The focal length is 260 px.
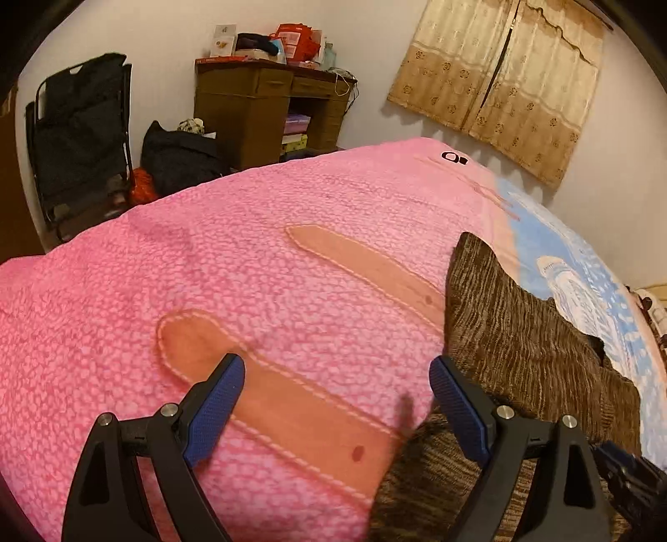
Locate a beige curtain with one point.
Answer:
(500, 84)

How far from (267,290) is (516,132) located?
212.4 centimetres

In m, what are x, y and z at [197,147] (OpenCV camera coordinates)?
(-0.793, -0.821, 1.195)

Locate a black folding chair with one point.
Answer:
(79, 138)

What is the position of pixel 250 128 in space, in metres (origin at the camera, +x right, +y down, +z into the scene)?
(-0.473, -0.914, 1.224)

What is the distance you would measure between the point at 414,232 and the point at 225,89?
5.177 feet

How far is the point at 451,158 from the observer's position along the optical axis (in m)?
0.715

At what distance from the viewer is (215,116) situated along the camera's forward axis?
1233mm

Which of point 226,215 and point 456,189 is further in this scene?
point 456,189

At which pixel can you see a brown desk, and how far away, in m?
(267,109), 1.202 m

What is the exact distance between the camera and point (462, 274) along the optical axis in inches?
7.19

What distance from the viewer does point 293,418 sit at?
0.095 metres

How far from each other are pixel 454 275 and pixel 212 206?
19.5cm

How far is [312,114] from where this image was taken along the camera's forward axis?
5.553 feet

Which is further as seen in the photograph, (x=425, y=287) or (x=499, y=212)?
(x=499, y=212)

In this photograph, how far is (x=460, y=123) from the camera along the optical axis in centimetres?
147.0

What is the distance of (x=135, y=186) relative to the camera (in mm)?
1059

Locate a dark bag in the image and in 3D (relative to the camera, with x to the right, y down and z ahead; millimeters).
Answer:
[179, 159], at (-867, -729, 1140)

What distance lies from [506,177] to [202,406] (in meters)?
2.266

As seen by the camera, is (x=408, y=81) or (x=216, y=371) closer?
(x=216, y=371)

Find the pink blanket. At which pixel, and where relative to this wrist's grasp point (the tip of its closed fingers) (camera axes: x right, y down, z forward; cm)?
[250,259], offset (-4.8, -5.1, 1.5)

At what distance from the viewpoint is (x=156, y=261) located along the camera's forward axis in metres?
0.129
